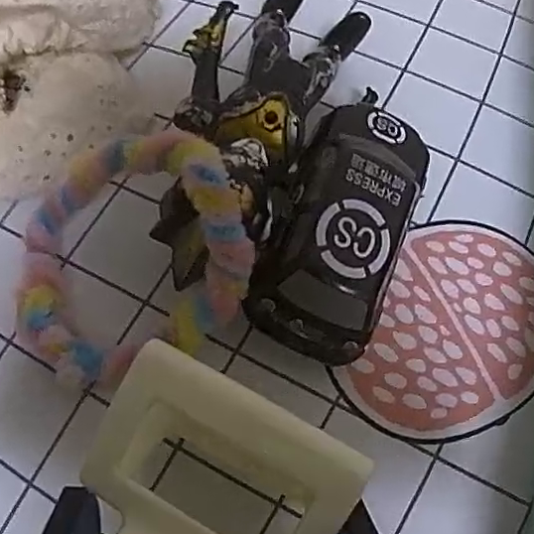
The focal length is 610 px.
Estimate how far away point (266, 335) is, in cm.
15.1
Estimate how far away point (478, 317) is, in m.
0.15
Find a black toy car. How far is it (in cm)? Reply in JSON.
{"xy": [342, 214], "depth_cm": 13.7}
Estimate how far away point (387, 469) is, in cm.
13.8
